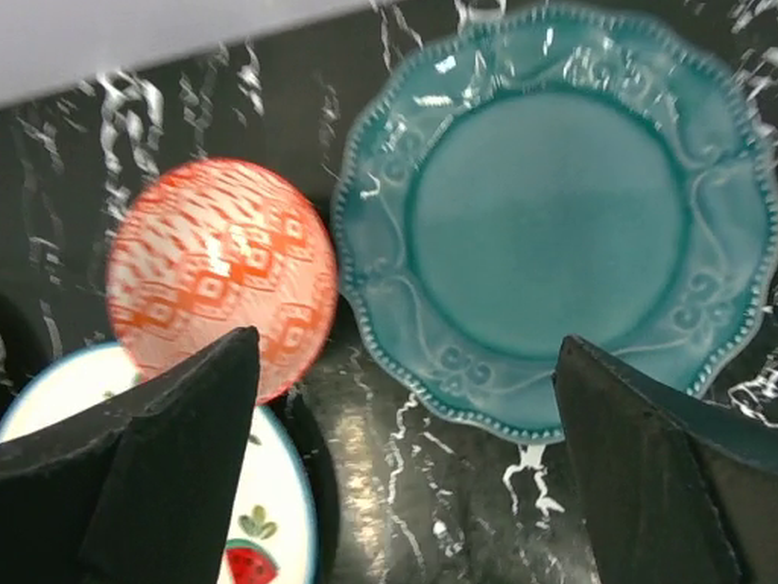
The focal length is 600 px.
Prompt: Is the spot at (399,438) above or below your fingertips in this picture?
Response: below

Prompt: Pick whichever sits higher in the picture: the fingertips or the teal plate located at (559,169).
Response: the teal plate located at (559,169)

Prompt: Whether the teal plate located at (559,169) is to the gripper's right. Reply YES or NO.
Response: YES

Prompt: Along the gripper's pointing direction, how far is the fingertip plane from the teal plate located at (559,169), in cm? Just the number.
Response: 14.3

